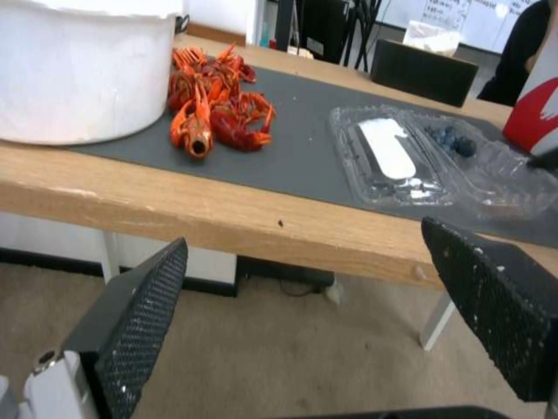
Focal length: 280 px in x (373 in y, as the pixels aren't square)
Let me know the depth of pixel [245, 42]. Give it in mm.
Answer:
The camera depth at pixel [245, 42] is 756 millimetres.
Which of pixel [114, 198] and pixel [262, 66] is the camera farther from?
Answer:
When pixel [114, 198] and pixel [262, 66] are compared by camera distance, the farther is pixel [262, 66].
Is pixel [482, 117] less than 1200 millimetres away from where the picture was taken? True or false?
Answer:
True.
Say which is more distant from the camera: pixel [422, 352] or pixel [79, 170].
Answer:
Measured from the camera, the farther of pixel [422, 352] and pixel [79, 170] is pixel [422, 352].
What depth would a depth sensor at the camera report for pixel [513, 74] (mm)?
Answer:
The camera depth at pixel [513, 74] is 1537 millimetres.
How much distance lies between pixel [79, 170] and pixel [262, 66], point to point (mm)?
Answer:
The distance of pixel [79, 170] from pixel [262, 66] is about 460 millimetres.
Please estimate how far pixel [245, 42] lies from pixel [482, 117]. Give it in mm.
Answer:
A straight line from pixel [245, 42] to pixel [482, 117] would be 602 millimetres long.
